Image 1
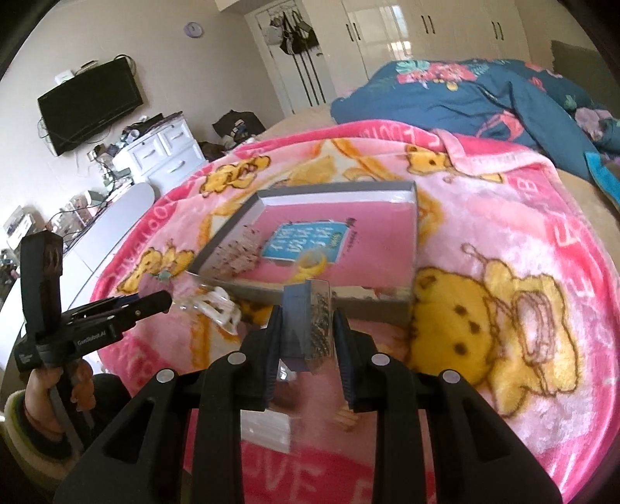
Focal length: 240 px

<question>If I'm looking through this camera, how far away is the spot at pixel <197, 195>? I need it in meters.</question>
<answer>0.608 m</answer>
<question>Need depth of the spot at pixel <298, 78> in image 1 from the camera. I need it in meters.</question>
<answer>2.669 m</answer>
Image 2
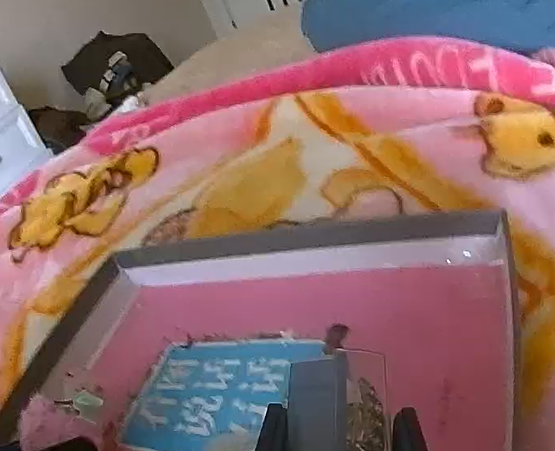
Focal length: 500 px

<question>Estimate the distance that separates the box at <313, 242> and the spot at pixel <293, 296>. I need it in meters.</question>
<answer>0.038 m</answer>
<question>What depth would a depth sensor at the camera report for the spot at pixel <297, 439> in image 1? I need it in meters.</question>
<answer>0.157 m</answer>
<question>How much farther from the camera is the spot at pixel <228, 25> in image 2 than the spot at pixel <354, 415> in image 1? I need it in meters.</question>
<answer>3.222 m</answer>
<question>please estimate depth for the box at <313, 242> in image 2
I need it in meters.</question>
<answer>0.325 m</answer>
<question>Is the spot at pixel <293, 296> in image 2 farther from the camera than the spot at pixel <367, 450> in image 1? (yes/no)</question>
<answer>yes</answer>
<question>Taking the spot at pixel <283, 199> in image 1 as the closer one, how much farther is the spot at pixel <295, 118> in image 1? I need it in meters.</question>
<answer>0.828 m</answer>
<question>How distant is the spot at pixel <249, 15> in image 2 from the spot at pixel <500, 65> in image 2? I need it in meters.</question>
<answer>3.220 m</answer>
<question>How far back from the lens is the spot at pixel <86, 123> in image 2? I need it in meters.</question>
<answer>1.770 m</answer>
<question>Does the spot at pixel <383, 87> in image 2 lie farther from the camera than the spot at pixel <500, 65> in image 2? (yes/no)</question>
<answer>yes</answer>
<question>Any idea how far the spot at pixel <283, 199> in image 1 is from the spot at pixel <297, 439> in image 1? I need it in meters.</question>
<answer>0.399 m</answer>
